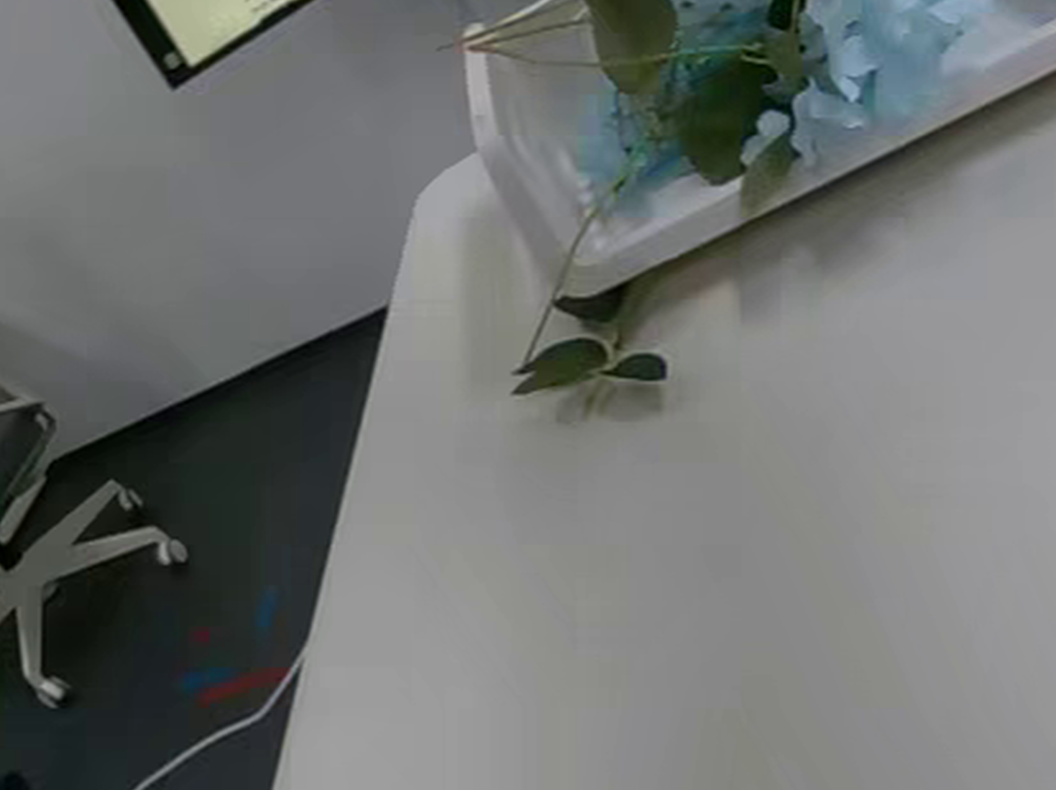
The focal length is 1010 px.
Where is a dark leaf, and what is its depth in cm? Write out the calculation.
Location: (632, 29)
Edge pixels: (596, 38), (673, 6)
Size in pixels = √((673 − 596)² + (38 − 6)²) = 83 px
Actual size ≈ 4.8 cm
Depth = focal length × actual size / size in pixels = 1010 × 4.8 / 83 = 58.4 cm
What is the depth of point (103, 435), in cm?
296.8
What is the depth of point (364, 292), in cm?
260.4
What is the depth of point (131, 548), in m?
2.301
